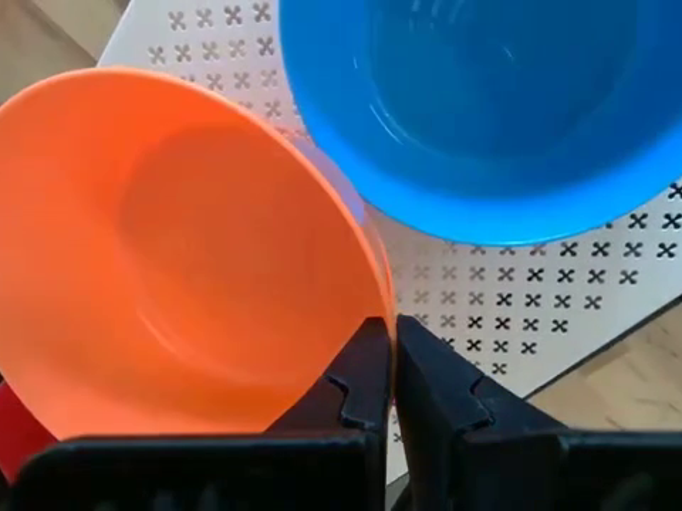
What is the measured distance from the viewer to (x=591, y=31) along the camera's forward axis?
143 millimetres

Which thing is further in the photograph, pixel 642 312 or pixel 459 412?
pixel 642 312

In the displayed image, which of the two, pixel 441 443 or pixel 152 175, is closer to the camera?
pixel 441 443

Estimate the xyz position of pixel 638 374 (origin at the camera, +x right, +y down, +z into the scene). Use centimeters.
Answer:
(22.8, 9.1, 34.7)

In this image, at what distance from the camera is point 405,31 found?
6.14 inches

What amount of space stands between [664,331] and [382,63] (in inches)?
11.96

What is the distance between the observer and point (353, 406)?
0.212 feet

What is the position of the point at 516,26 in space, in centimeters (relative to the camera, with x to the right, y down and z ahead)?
(5.7, -7.5, 14.9)

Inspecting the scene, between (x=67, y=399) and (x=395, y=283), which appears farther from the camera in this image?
(x=395, y=283)

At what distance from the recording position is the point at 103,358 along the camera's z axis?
150 millimetres

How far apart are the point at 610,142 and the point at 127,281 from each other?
16.0 cm

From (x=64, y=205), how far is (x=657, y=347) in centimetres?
38.2

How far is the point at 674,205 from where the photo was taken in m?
0.161

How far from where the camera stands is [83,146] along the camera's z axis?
0.415 feet

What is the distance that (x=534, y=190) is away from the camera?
0.140 metres

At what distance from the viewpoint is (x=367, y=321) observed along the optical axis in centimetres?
10.2

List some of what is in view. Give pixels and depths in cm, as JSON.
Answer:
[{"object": "blue bowl", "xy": [510, 115], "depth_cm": 15.6}]

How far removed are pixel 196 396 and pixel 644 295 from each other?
0.555 ft
